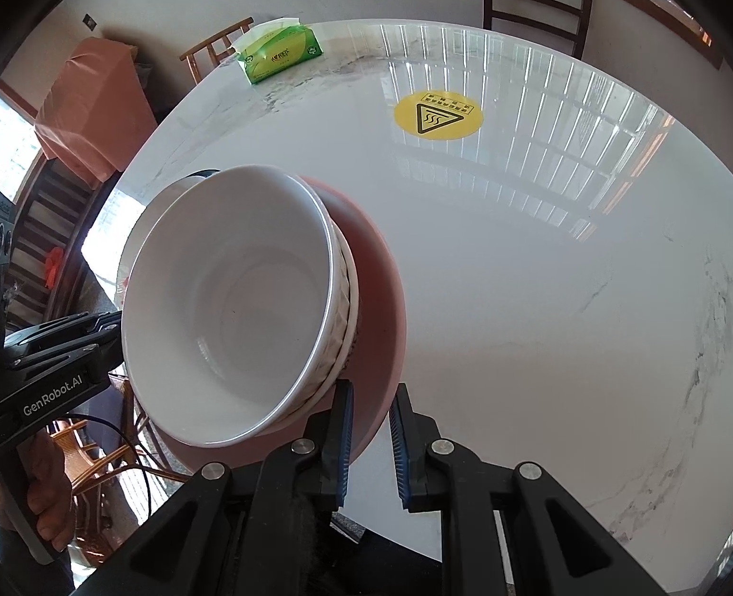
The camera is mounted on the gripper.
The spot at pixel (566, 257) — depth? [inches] 7.8 in
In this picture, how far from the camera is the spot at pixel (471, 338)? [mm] 197 mm
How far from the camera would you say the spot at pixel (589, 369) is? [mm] 169 mm
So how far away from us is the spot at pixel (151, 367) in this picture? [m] 0.107 m
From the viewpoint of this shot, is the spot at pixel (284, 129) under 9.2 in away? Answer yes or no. no
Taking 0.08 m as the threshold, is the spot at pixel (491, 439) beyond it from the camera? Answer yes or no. yes
